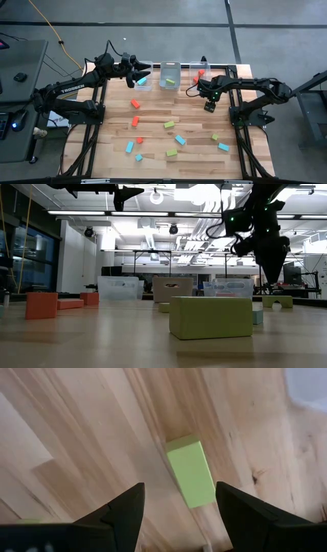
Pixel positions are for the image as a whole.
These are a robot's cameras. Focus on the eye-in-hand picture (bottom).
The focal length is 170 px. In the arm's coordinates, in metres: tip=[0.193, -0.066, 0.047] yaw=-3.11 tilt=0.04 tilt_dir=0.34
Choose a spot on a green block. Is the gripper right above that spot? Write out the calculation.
Green block: at (192, 472)
Where the gripper would land: (180, 467)
Offset right in the image ≈ 0.010 m
Offset up in the image ≈ -0.004 m
Image right, in the arm's axes = (cos(yaw), sin(yaw)) = (cos(-3.11), sin(-3.11)) = (-1.000, -0.032)
Image up, in the arm's axes = (-sin(yaw), cos(yaw)) = (0.032, -1.000)
Move = offset right · image right + offset up · image up = 0.010 · (-1.000, -0.032) + (-0.004) · (0.032, -1.000) = (-0.010, 0.004) m
New position = tip + move = (0.193, -0.066) + (-0.010, 0.004) = (0.183, -0.062) m
Distance to move = √((-0.010)² + 0.004²) = 0.011 m
Lined up (within 0.02 m)? 0.011 < 0.02, so yes
